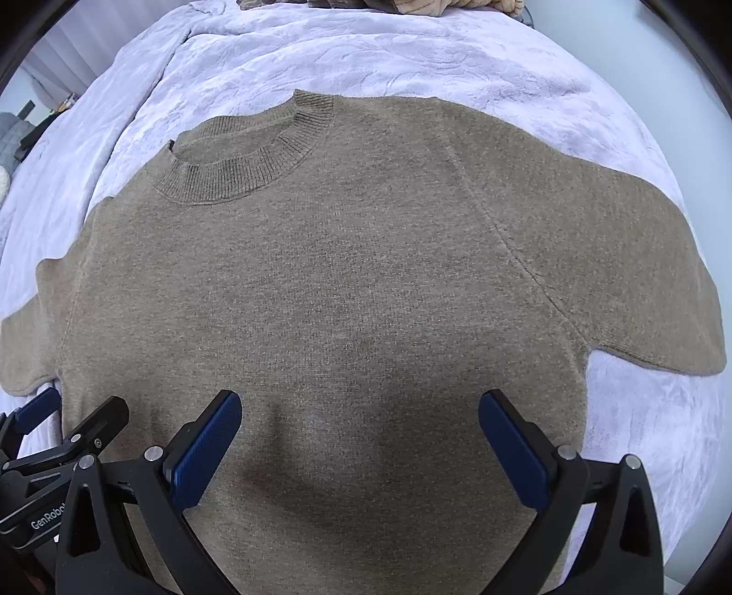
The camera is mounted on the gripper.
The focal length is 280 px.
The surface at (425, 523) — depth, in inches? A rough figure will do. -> approx. 4 inches
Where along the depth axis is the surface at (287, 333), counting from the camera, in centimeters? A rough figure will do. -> approx. 15 centimeters
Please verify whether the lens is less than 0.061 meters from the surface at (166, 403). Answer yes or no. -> no
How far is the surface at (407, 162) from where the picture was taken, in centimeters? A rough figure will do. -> approx. 15 centimeters
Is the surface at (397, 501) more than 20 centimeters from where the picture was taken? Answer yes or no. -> no
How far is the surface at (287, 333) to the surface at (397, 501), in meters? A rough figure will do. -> approx. 0.11 meters
